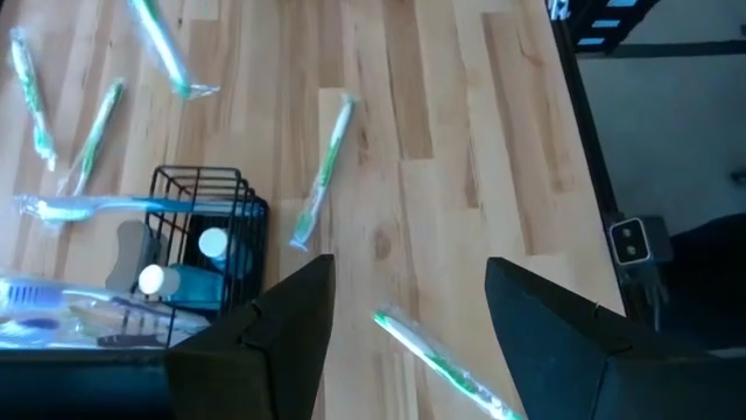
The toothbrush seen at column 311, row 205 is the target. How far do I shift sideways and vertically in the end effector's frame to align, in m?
Move the gripper 0.080m left and 0.078m down.
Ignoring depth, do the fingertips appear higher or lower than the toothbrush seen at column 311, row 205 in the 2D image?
The fingertips are lower in the 2D image.
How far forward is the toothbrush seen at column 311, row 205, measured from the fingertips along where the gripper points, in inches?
11.6in more.
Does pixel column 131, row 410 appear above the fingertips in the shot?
No.
